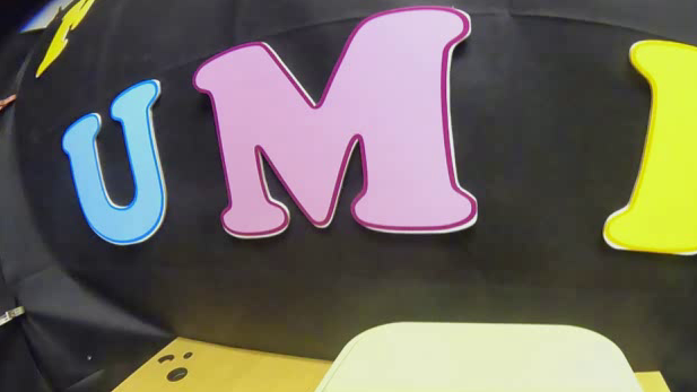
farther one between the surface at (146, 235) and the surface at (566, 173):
the surface at (146, 235)
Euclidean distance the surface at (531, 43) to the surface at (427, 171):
0.196 m
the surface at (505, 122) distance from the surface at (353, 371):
0.301 m
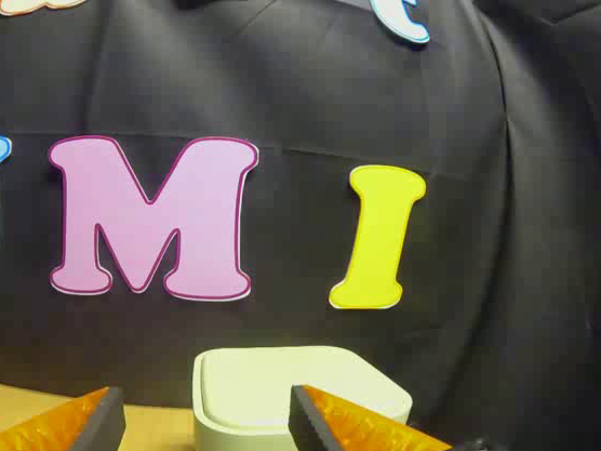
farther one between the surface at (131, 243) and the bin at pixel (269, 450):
the surface at (131, 243)
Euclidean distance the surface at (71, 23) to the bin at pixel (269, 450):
0.764 m
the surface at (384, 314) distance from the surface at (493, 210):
0.370 m
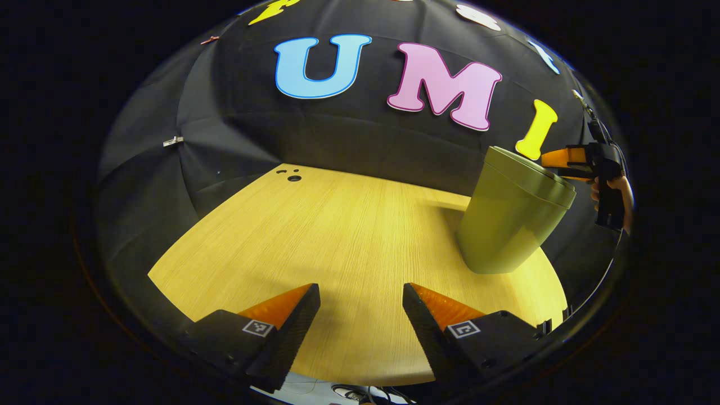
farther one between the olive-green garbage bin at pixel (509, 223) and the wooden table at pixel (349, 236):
the wooden table
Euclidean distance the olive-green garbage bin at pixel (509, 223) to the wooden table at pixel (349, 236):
0.354 m
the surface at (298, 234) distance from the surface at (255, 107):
0.575 m
